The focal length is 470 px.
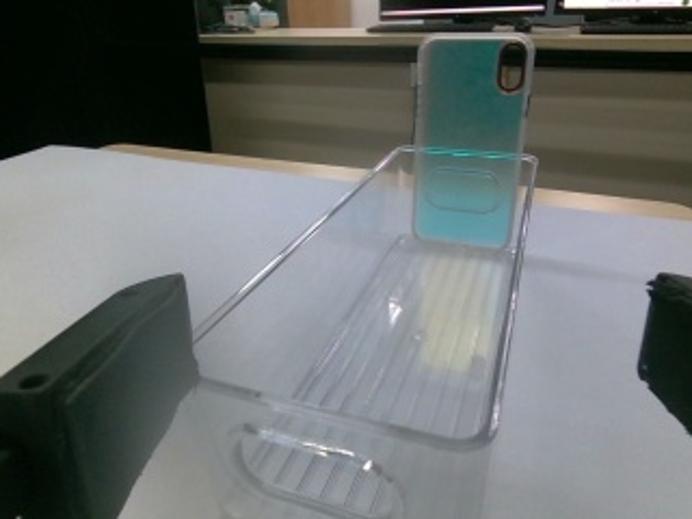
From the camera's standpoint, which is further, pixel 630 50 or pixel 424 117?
pixel 630 50

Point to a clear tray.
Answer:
(273, 275)

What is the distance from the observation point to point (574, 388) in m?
0.223

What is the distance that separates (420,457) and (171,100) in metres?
1.467

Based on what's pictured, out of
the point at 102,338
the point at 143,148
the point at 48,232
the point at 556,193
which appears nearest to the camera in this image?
the point at 102,338

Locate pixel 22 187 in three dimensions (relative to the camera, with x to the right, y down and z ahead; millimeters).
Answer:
(-348, -78, 525)

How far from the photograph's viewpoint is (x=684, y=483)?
0.580ft

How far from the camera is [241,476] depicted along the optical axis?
0.505 feet

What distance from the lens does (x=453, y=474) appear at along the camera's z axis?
0.119m

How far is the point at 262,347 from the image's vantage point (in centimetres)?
19.6

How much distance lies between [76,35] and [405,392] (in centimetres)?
127.6

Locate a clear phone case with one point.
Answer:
[472, 135]

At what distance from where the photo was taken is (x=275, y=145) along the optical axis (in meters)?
1.759

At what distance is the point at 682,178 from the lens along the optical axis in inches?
52.21

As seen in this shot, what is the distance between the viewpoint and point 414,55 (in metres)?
1.092

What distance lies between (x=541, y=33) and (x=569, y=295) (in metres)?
1.342

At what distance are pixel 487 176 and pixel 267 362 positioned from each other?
0.207 meters

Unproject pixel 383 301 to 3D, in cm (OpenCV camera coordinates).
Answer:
(2.4, 2.7, 29.6)

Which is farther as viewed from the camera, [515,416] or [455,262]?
[455,262]
